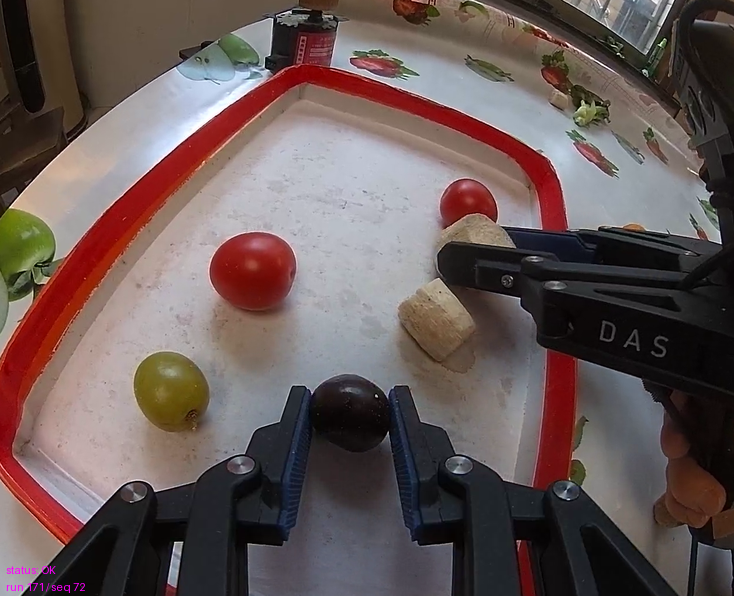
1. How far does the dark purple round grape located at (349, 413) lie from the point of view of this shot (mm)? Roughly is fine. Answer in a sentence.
The dark purple round grape located at (349, 413) appears at a camera distance of 108 mm.
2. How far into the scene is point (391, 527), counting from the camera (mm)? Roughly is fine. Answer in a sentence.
The picture puts point (391, 527) at a depth of 111 mm.
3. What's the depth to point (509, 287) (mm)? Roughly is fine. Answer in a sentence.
The picture puts point (509, 287) at a depth of 132 mm.
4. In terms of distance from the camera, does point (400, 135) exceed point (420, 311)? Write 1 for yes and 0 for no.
1
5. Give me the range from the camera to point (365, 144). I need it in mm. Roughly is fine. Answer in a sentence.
In this image, the depth of point (365, 144) is roughly 228 mm.
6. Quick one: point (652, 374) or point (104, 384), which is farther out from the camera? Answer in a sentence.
For point (104, 384) versus point (652, 374), the deeper object is point (104, 384).
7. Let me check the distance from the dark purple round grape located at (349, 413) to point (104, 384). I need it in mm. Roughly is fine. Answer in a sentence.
In the real scene, the dark purple round grape located at (349, 413) and point (104, 384) are separated by 98 mm, point to point.
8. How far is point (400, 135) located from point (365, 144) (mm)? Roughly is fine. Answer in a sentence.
Point (400, 135) and point (365, 144) are 35 mm apart.
